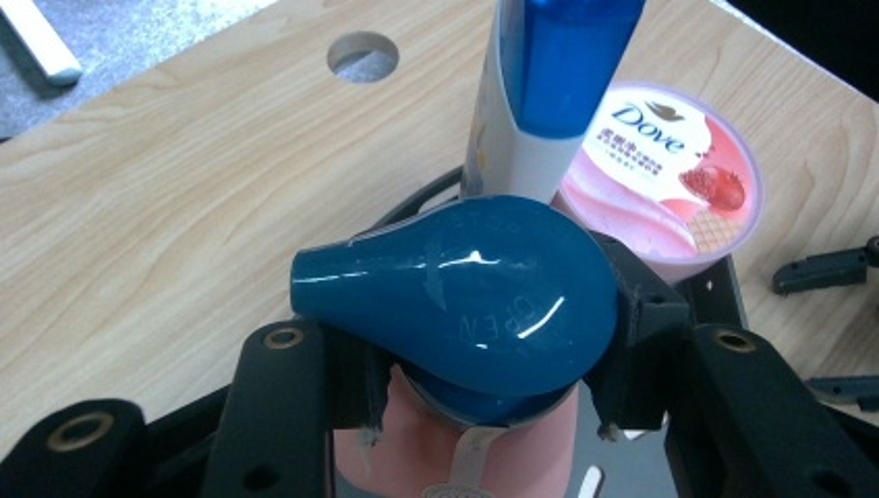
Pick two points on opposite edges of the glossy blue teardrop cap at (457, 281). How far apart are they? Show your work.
True size ≈ 4.5 cm
Endpoints: (378, 231), (592, 366)
Apparent size = √((592 − 378)² + (366 − 231)²) = 253 px
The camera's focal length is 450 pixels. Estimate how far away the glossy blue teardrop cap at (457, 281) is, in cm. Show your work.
Distance = focal length × true size / apparent size = 450 × 4.5 / 253 = 8.0 cm
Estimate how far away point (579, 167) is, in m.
0.195
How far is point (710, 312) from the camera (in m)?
0.230
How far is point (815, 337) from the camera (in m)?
0.245
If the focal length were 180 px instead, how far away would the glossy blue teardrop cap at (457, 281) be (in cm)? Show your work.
Distance = focal length × true size / apparent size = 180 × 4.5 / 253 = 3.2 cm
